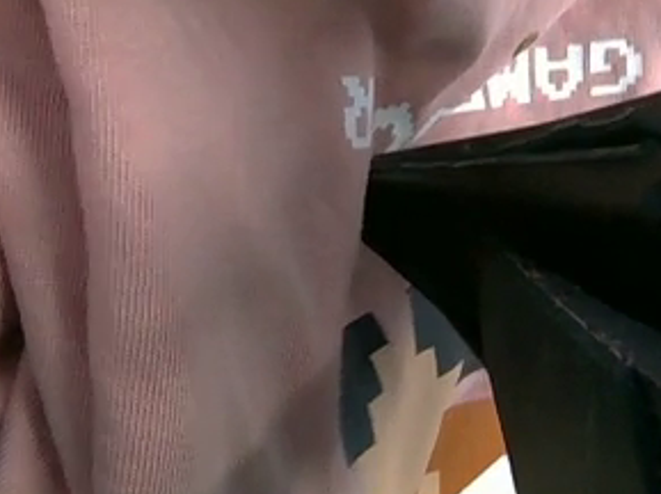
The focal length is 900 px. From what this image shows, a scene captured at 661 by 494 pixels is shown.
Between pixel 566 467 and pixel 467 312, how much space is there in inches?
2.30

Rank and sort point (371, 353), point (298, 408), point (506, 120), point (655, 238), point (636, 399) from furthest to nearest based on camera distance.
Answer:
point (506, 120)
point (371, 353)
point (298, 408)
point (655, 238)
point (636, 399)

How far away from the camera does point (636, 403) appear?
0.299 feet

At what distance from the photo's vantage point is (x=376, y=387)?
171 mm

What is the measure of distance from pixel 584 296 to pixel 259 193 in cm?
4.6

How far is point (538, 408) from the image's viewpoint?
0.404ft

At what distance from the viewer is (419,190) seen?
0.523ft

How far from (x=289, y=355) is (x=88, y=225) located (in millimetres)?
43

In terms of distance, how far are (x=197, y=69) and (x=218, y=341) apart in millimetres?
37

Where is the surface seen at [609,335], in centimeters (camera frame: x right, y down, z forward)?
(3.2, 1.0, 10.6)

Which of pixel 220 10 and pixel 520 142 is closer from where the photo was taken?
pixel 220 10

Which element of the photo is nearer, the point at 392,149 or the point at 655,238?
the point at 655,238

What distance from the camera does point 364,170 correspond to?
15.5 centimetres

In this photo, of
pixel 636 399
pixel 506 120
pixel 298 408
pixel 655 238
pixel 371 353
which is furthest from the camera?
pixel 506 120

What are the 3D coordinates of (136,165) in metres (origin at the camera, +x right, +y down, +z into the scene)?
(-0.024, -0.010, 0.109)

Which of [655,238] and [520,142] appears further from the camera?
[520,142]

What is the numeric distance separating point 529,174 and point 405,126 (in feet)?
0.121

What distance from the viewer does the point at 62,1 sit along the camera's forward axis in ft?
0.338

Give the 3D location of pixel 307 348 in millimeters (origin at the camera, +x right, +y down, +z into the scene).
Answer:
(-4, 16, 144)

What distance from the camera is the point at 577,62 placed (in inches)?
8.01

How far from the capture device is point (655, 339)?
0.345ft

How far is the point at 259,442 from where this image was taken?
0.135 metres

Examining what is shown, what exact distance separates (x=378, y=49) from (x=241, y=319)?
2.26 inches
